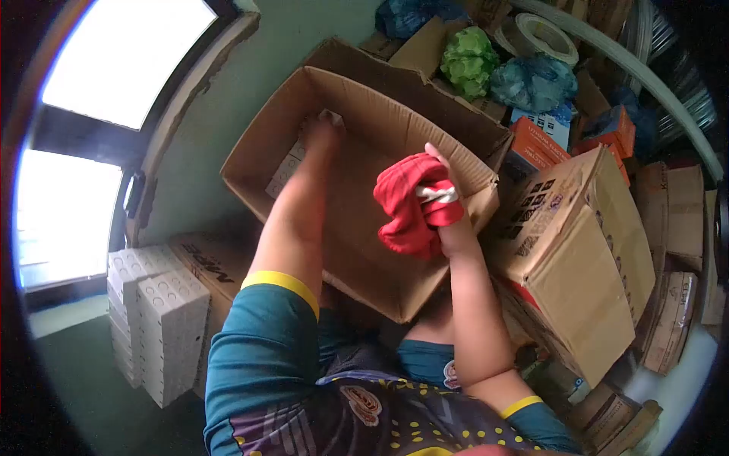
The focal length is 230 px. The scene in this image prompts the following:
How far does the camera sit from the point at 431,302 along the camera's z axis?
48.5 cm

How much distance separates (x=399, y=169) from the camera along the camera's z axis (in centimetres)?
26.8

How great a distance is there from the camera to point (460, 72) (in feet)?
2.001

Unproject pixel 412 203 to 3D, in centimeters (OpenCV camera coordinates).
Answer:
(4.3, -3.7, 27.9)

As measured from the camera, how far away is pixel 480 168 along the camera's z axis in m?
0.376

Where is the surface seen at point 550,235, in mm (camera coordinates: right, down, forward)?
(260, 2, 279)

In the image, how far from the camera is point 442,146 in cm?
40.8

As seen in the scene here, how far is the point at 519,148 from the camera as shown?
0.514 metres

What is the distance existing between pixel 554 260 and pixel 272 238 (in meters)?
0.386

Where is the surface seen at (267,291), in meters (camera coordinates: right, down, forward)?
(-0.111, 0.058, 0.215)

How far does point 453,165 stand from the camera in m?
0.434

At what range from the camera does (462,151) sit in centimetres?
37.8

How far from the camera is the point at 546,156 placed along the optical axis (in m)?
0.509
